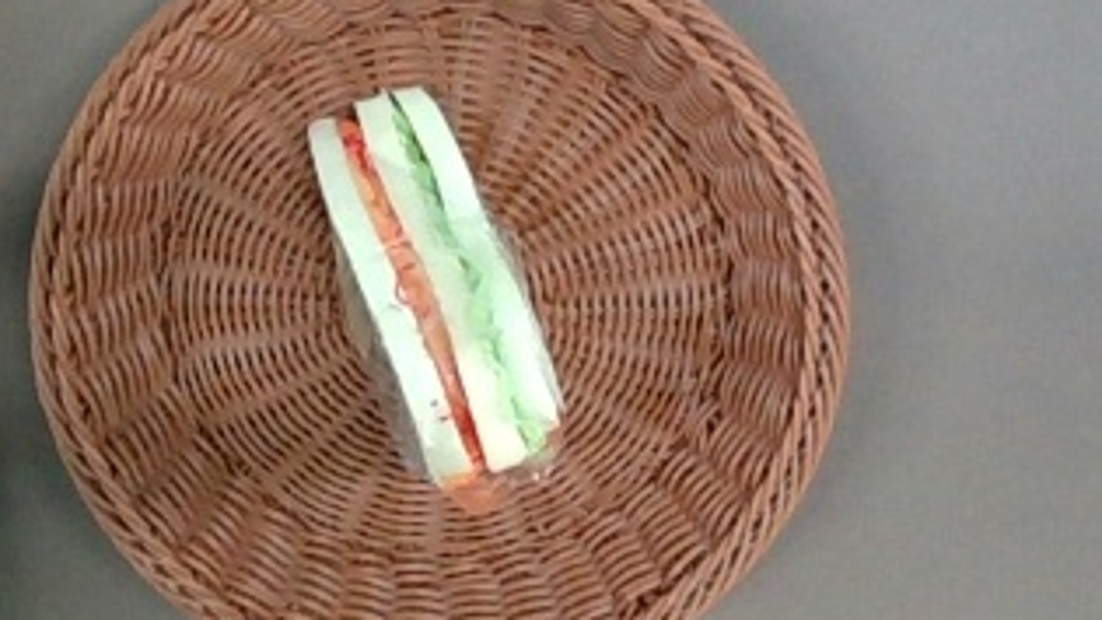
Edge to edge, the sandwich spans 53 mm.
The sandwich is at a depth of 445 mm.
